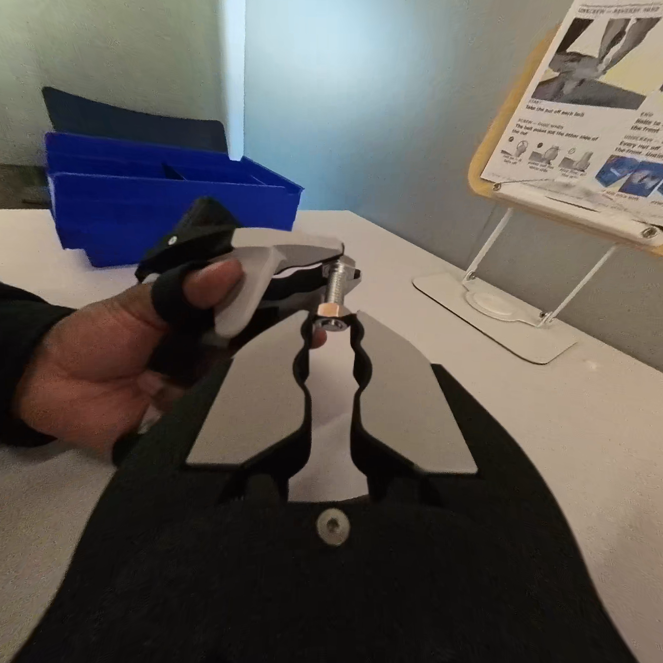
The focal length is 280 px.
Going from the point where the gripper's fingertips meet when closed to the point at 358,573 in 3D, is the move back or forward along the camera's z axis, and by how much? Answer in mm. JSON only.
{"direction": "back", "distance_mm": 100}

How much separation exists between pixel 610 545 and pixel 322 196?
0.913 m

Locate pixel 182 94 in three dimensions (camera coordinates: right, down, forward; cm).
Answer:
(-54.7, -86.8, 101.9)

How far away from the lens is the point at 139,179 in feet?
0.965

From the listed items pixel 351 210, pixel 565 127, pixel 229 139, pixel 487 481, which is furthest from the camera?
pixel 229 139

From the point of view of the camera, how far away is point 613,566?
17.9 cm

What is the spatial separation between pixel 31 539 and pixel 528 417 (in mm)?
366

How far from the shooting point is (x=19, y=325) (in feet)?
0.475

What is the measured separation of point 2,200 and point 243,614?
1.388 meters

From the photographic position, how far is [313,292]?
0.544ft

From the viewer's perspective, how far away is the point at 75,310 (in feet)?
0.521

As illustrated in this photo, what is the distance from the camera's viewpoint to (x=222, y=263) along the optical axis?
0.427 ft

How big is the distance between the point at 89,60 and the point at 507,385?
1.398 m

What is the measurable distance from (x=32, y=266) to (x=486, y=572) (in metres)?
0.454

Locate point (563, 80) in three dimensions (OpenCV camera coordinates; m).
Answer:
(0.306, -0.331, 0.367)

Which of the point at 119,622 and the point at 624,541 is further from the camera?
the point at 624,541

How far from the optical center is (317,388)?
0.248 metres

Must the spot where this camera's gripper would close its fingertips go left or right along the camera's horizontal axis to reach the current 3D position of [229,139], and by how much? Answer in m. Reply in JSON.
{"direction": "left", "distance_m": 0.424}

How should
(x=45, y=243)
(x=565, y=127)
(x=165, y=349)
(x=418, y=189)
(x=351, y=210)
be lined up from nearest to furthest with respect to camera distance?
(x=165, y=349) < (x=45, y=243) < (x=565, y=127) < (x=418, y=189) < (x=351, y=210)

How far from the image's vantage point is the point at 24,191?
661mm

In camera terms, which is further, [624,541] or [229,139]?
[229,139]

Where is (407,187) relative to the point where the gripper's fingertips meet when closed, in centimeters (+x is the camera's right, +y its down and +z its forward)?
(17.5, -32.0, 49.4)

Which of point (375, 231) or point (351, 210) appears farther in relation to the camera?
point (351, 210)

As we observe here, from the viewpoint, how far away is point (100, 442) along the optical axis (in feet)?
0.479

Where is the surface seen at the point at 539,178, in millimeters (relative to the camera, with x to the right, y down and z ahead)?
(295, -217, 394)

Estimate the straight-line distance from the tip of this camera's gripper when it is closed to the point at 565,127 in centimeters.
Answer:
46.6
